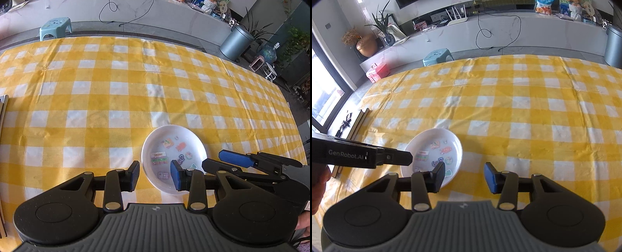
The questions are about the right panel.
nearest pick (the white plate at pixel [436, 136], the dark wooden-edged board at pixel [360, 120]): the white plate
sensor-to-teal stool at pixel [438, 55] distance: 108.8 cm
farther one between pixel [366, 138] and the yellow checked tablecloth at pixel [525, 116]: pixel [366, 138]
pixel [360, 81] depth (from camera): 190.4 cm
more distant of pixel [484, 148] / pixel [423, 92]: pixel [423, 92]
